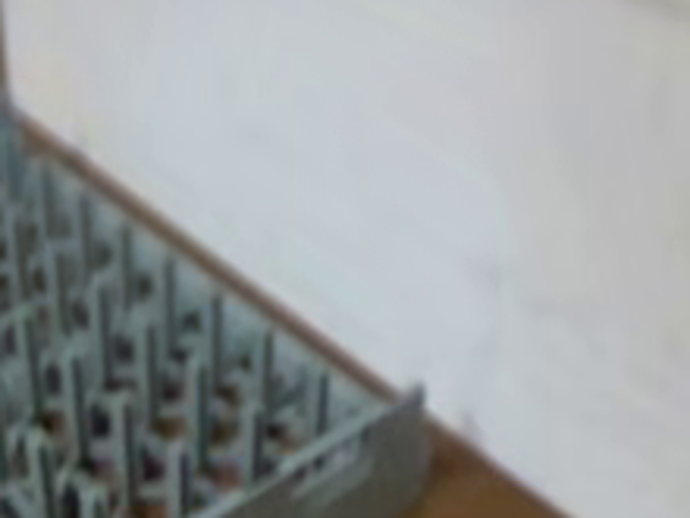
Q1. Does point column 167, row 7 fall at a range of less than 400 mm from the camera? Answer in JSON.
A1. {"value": false}

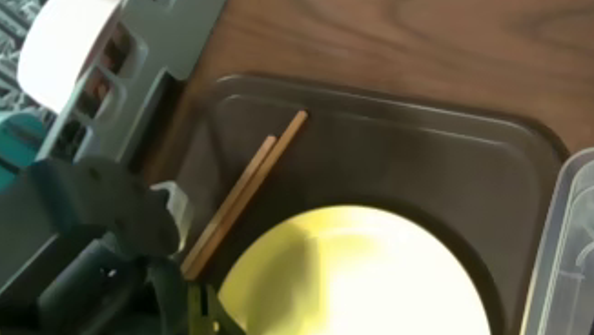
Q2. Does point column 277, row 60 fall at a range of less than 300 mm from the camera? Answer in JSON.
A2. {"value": false}

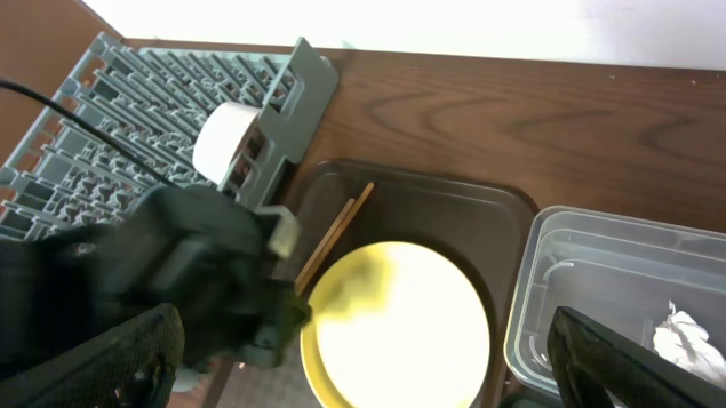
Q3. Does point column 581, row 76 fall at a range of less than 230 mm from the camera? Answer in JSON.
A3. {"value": false}

